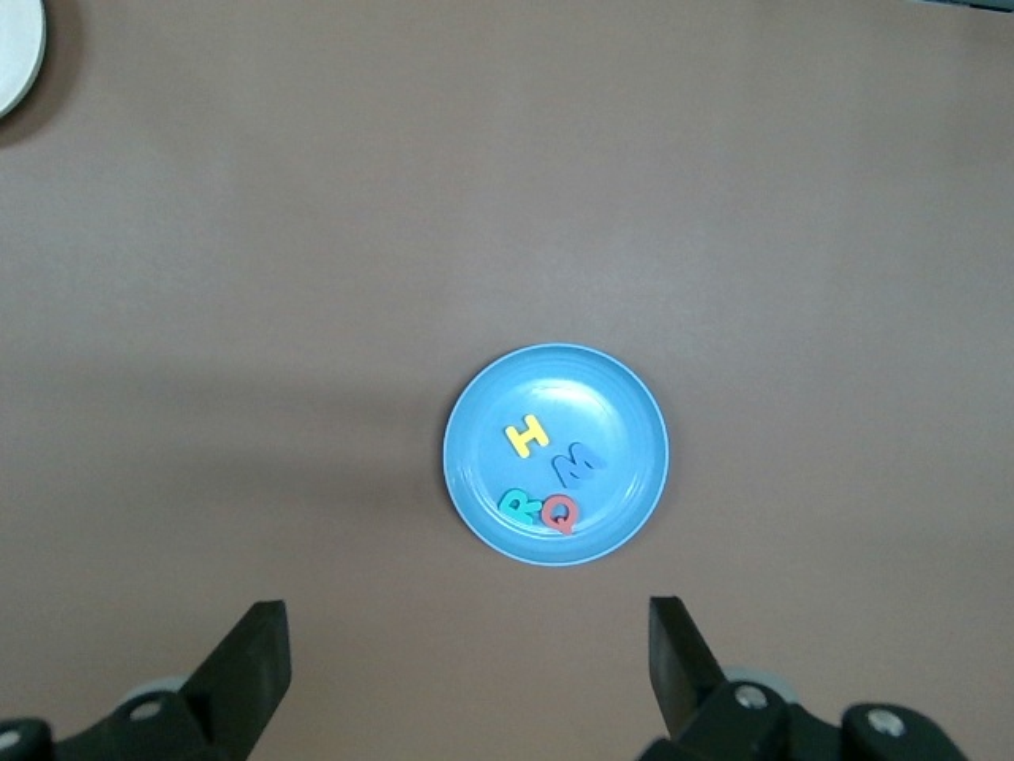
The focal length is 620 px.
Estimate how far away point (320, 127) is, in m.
0.541
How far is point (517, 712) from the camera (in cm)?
57.6
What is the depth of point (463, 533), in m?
0.563
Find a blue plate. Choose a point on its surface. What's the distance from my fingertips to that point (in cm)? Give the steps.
Where the fingertips would meet: pixel (470, 606), depth ≈ 16.4 cm
Blue plate: pixel (555, 439), depth ≈ 55.1 cm
Forward = object depth - fingertip depth = 55.1 - 16.4 = 38.7 cm
Right of the fingertips ≈ 5.1 cm
Down from the fingertips ≈ -0.9 cm
Straight-line distance = sqrt(forward^2 + right^2 + down^2) = sqrt(38.7^2 + 5.1^2 + (-0.9)^2) = 39.0 cm
